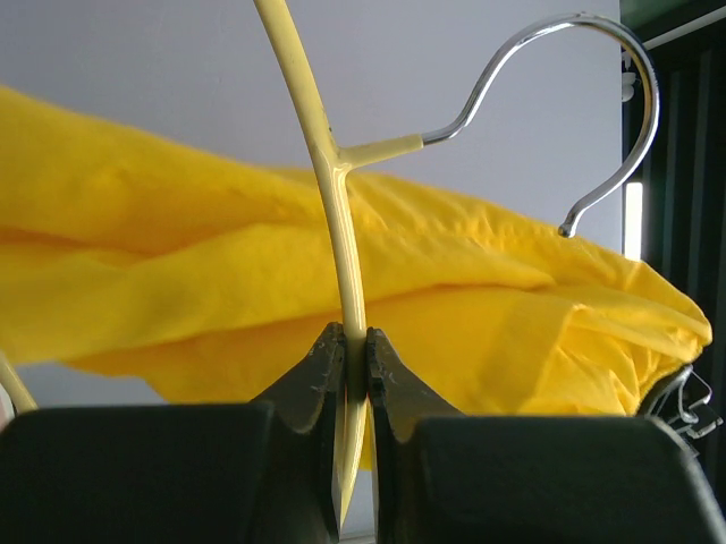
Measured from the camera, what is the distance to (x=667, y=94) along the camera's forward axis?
6.347ft

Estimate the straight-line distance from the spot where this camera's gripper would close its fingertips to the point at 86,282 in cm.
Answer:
12.6

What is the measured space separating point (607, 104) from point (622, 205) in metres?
0.16

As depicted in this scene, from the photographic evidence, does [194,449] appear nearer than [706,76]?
Yes

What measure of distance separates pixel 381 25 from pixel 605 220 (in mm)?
458

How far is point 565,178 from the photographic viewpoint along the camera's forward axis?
0.69 m

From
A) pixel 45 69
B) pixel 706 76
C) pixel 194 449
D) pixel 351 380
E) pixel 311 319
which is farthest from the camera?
pixel 706 76

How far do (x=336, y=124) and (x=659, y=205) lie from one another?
2034mm

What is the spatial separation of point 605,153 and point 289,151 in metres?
0.49

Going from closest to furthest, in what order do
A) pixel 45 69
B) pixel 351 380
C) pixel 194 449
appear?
pixel 194 449, pixel 351 380, pixel 45 69

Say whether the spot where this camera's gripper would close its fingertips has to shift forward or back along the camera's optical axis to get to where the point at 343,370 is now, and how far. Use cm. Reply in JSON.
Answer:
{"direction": "back", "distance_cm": 2.7}

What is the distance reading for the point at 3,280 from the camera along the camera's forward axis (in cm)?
18.5

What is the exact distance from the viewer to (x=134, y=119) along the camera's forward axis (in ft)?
2.03

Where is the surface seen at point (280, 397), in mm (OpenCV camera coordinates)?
(-16, 23, 85)

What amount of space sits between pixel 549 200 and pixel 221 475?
0.74 meters

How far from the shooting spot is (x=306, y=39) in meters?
0.63

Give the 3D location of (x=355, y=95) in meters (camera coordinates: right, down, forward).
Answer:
(-0.013, -0.266, 0.649)

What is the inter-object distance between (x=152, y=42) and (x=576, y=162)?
64.6cm

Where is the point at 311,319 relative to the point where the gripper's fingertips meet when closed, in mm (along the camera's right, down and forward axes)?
(-24, 2, 70)

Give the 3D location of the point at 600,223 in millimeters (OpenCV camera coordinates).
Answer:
(377, -84, 702)

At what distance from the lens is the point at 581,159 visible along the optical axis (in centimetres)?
68.4

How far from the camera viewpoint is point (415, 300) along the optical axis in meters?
0.23

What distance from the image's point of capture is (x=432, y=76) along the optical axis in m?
0.66

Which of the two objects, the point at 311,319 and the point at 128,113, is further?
the point at 128,113

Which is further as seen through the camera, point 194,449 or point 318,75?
point 318,75

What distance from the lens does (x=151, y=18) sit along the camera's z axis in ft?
1.97

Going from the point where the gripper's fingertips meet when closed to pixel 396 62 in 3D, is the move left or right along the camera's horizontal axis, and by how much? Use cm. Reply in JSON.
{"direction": "right", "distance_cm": 4.9}
